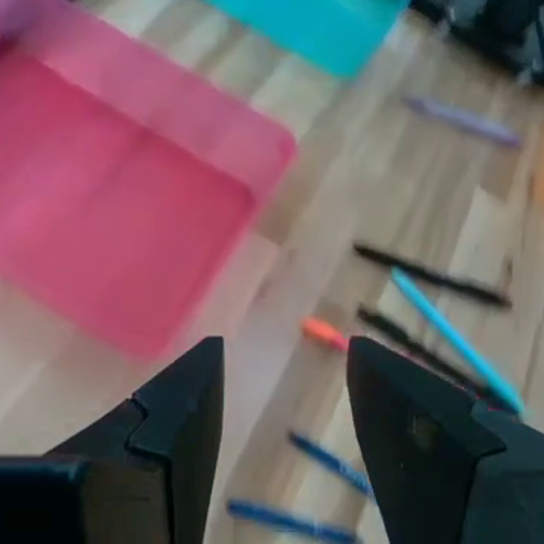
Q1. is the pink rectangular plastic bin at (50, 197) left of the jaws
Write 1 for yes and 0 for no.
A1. 1

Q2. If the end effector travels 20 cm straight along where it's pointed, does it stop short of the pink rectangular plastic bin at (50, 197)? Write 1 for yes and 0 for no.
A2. 1

